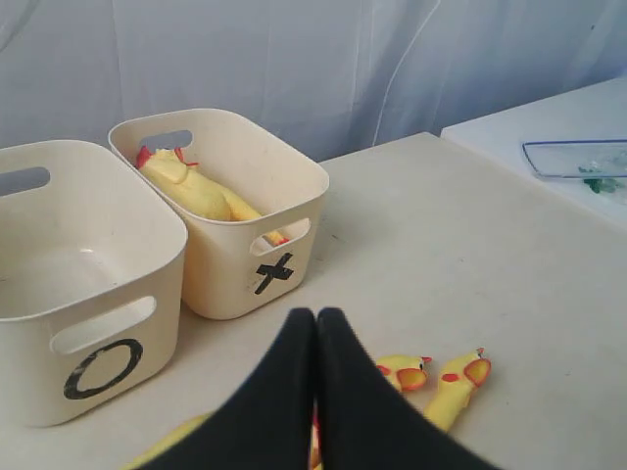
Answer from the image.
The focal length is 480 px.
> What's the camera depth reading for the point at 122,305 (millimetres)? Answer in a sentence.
The point at 122,305 appears at a camera distance of 375 mm.
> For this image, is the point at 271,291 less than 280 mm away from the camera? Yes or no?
no
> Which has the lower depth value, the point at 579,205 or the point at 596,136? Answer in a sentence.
The nearer to the camera, of the point at 579,205 and the point at 596,136, is the point at 579,205.
